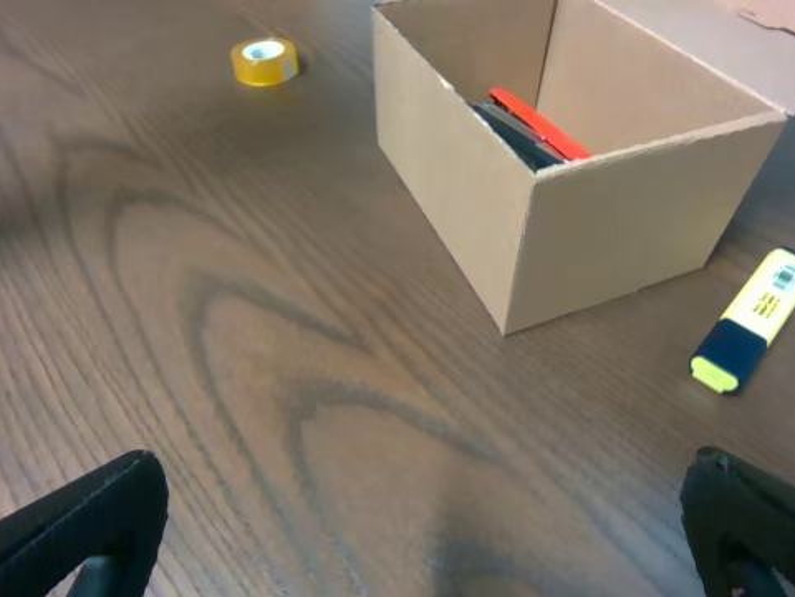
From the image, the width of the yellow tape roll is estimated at 55mm.
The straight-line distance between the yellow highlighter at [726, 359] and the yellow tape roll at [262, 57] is 411mm.
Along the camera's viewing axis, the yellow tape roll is 451mm out.
